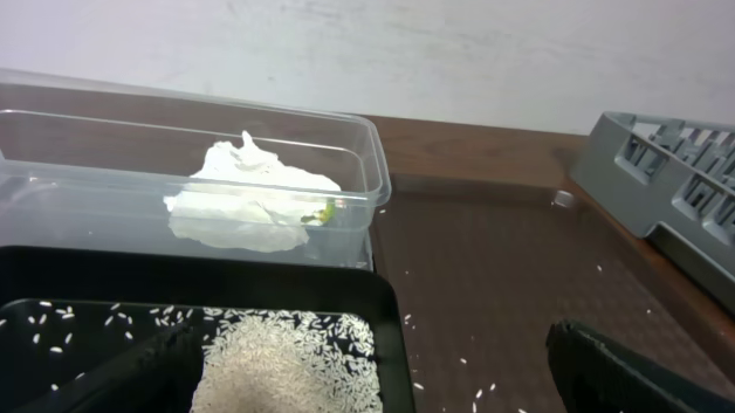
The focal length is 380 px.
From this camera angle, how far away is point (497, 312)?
0.319 m

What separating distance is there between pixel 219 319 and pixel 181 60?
1.340ft

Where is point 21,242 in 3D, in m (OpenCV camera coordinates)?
(-0.224, 0.024, 0.247)

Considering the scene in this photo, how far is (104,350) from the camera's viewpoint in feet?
0.774

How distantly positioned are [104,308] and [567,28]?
0.697m

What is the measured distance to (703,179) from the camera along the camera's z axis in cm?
39.3

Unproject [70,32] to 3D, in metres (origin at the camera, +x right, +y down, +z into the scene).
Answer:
(-0.374, -0.220, 0.480)

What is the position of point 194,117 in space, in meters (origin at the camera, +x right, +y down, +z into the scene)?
(-0.151, -0.078, 0.333)

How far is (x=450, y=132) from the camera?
0.620 meters

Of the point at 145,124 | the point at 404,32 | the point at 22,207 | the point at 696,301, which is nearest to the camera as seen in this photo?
the point at 22,207

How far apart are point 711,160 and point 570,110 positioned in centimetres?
22.1

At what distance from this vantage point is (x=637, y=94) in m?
0.695

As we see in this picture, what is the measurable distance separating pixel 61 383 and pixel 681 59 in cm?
94.1

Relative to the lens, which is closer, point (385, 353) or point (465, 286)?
point (385, 353)

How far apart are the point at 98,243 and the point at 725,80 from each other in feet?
3.331

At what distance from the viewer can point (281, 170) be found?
13.24 inches

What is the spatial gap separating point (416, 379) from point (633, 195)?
1.270 ft

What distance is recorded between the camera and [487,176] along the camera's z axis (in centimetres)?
52.2

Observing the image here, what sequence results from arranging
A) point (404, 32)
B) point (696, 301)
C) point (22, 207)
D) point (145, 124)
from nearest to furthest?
point (22, 207) < point (145, 124) < point (696, 301) < point (404, 32)

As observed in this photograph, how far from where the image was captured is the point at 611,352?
7.4 centimetres

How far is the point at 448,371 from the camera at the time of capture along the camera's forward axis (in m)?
0.265

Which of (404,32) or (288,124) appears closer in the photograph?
(288,124)
